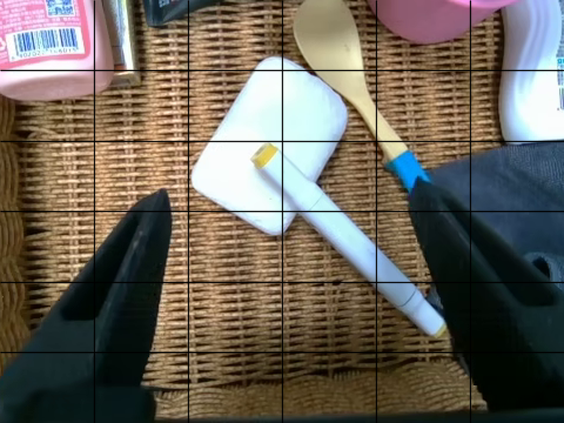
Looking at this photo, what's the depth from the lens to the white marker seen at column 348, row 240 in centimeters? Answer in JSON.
{"value_cm": 20.2}
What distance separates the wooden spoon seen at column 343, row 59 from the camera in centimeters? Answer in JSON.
{"value_cm": 22.3}
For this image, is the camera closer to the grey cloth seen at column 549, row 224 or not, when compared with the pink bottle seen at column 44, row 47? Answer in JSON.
{"value": false}
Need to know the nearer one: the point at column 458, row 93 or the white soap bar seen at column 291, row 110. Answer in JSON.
{"value": "white soap bar seen at column 291, row 110"}
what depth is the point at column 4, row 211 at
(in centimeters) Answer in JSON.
{"value_cm": 18.3}
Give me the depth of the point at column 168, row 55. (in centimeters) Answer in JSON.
{"value_cm": 21.4}
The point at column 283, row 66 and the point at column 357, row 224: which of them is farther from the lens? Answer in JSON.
{"value": "point at column 357, row 224"}
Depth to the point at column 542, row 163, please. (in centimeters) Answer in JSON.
{"value_cm": 22.2}
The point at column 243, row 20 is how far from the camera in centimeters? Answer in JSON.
{"value_cm": 22.2}
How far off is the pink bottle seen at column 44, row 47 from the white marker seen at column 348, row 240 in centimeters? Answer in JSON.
{"value_cm": 16.7}
